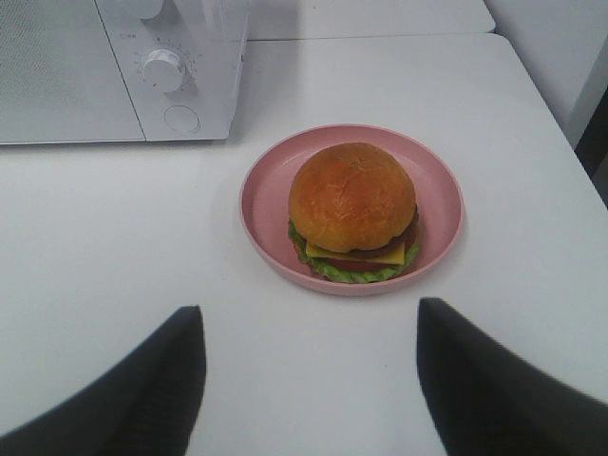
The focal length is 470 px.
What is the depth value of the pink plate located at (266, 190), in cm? around 48 cm
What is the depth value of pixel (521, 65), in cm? around 64 cm
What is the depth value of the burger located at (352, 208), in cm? around 35 cm
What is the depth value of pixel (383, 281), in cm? around 38 cm
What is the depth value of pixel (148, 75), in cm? around 45 cm
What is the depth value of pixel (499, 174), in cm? around 50 cm
